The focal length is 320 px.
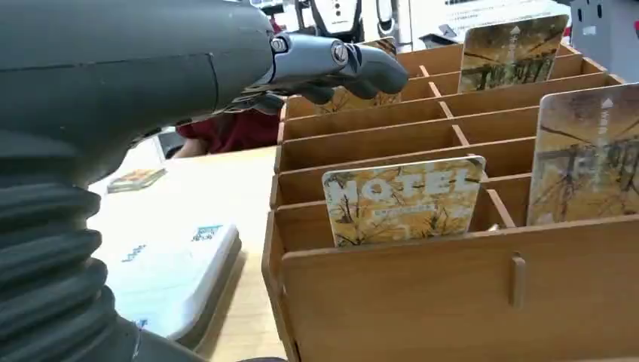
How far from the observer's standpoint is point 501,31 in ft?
0.485

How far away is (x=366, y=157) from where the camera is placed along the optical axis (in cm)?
16.0

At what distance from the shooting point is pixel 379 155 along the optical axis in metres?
0.159
